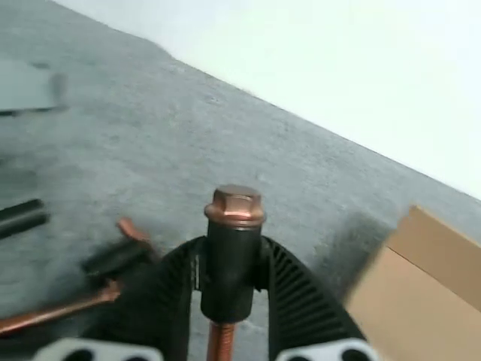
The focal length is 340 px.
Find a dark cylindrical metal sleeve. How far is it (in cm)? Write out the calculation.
Position in the image: (28, 214)
Opposite edges: (17, 206), (25, 229)
Size in the image = √((25 − 17)² + (229 − 206)²) = 24 px
Physical size ≈ 1.6 cm
Depth = focal length × physical size ÷ size in the image = 340 × 1.6 ÷ 24 = 22.7 cm
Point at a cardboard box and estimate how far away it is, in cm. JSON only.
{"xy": [415, 300], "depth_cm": 26.3}
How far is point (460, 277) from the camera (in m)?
0.28
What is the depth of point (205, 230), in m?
0.26
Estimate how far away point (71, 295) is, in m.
0.20
